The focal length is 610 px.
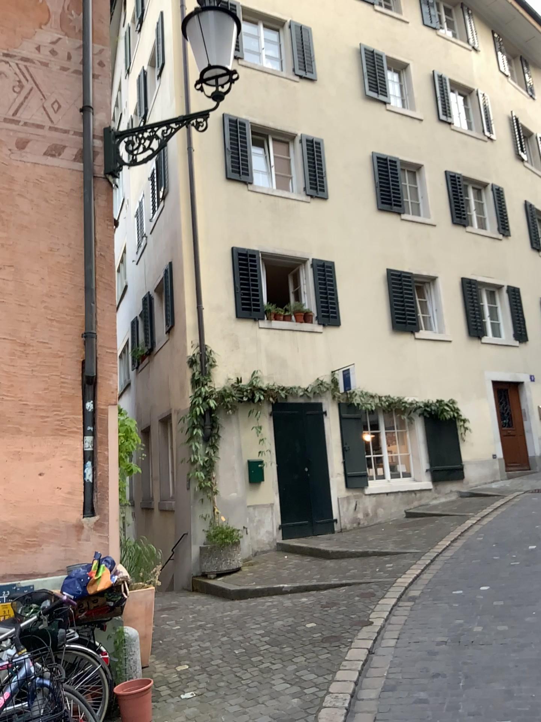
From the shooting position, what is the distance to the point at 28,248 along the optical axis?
4.51m

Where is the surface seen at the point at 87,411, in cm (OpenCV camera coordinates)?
(-137, 39, 450)

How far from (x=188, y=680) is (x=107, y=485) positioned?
156cm

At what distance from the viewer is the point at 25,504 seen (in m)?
4.15

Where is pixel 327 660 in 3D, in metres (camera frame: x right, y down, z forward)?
(0.41, 2.25, 4.52)

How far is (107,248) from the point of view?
480 cm

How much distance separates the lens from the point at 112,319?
15.4 ft

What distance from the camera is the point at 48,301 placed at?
14.7 feet

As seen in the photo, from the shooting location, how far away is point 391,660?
441 cm

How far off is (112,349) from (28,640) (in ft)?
6.86

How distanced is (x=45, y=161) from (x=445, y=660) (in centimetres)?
481

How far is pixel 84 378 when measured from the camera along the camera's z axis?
4.55 metres

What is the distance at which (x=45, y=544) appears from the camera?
13.7 feet

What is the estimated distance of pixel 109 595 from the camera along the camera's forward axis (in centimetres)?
394

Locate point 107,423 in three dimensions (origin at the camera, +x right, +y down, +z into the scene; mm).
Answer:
(-1219, 474, 4484)
